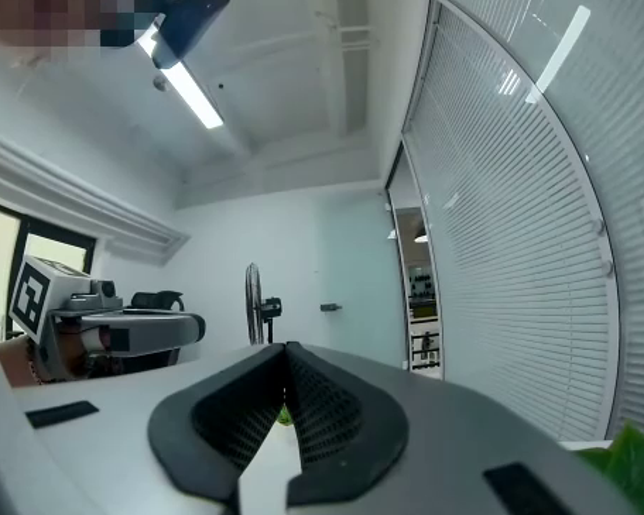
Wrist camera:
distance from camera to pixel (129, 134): 1.84 m
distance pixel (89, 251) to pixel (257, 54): 3.03 m
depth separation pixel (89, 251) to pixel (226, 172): 1.19 m
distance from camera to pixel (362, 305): 2.30 m
